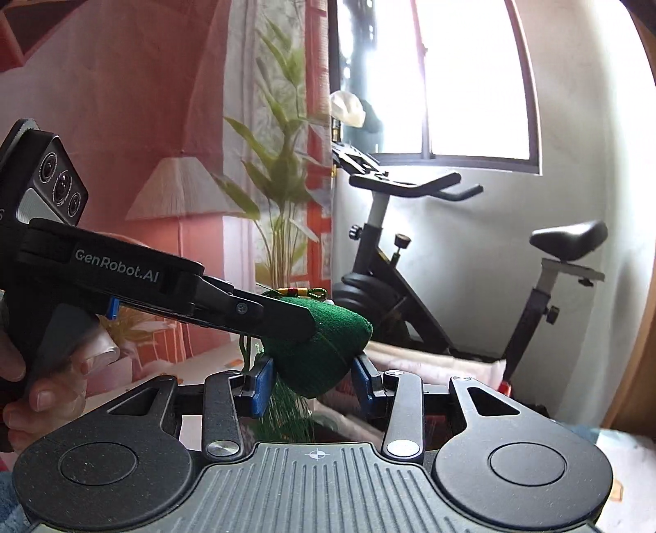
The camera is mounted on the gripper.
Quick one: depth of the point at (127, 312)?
501mm.
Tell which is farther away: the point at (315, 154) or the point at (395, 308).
The point at (395, 308).
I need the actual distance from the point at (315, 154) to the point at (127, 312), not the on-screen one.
637mm.
